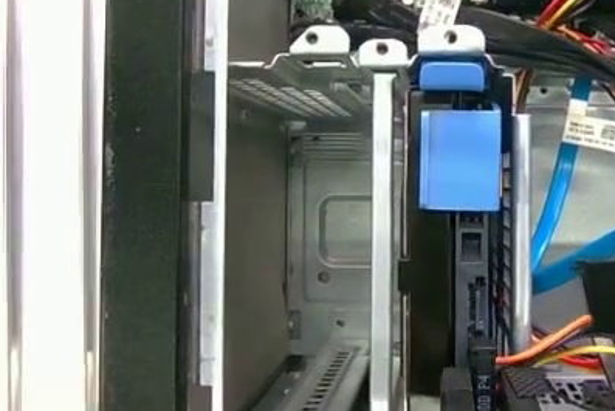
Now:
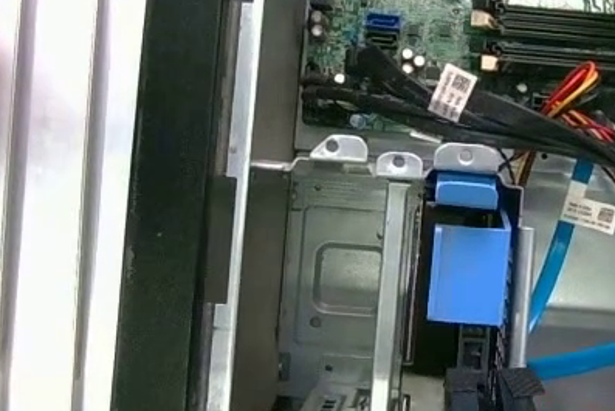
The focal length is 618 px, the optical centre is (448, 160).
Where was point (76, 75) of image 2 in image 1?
[66, 47]
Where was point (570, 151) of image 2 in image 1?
[567, 66]
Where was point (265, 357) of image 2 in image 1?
[271, 305]
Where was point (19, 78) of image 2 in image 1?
[9, 55]
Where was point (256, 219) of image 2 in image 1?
[251, 162]
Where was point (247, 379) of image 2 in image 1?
[253, 323]
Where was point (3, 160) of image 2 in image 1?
[0, 138]
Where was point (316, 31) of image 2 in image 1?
out of view
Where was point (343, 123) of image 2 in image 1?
hidden
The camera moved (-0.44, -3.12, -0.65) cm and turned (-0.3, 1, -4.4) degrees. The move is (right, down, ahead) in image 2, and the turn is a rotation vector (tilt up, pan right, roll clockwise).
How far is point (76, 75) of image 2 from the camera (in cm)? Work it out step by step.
In image 1: (66, 47)
Lens distortion: small
With the camera's turn undone = (66, 47) rotated by (0.3, -1, 4.4) degrees = (61, 13)
Disparity in y = 13 - 75 = -62 px
Pixels from centre = 13 - 160 = -147 px
Depth = (focal length * move down - pixels from centre * move ahead) / disparity = (618 * (-3.12) - (-147) * (-0.65)) / (-62) = (-1928.16 - 95.55) / (-62) = -2023.71 / (-62) = 32.6 cm
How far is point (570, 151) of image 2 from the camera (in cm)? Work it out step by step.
In image 1: (567, 66)
Lens distortion: small
With the camera's turn undone = (567, 66) rotated by (0.3, -1, 4.4) degrees = (563, 72)
Disparity in y = 72 - 151 = -79 px
Pixels from centre = 72 - 160 = -88 px
Depth = (focal length * move down - pixels from centre * move ahead) / disparity = (618 * (-3.12) - (-88) * (-0.65)) / (-79) = (-1928.16 - 57.2) / (-79) = -1985.36 / (-79) = 25.1 cm
